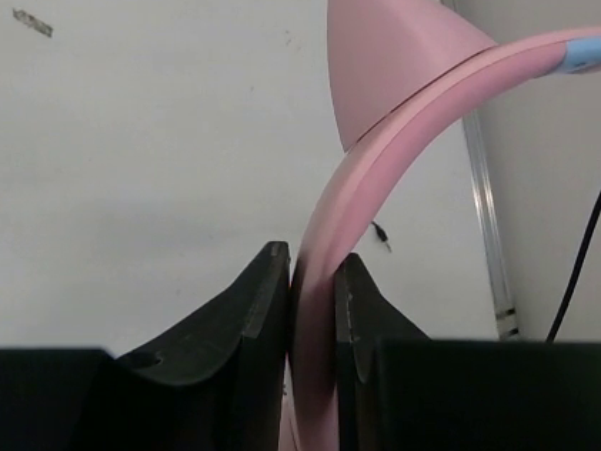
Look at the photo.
camera range to the surface at (480,299) (m) ... 0.759
the surface at (510,303) depth estimate (m) ... 0.829
camera range to the surface at (567,254) (m) ... 0.776
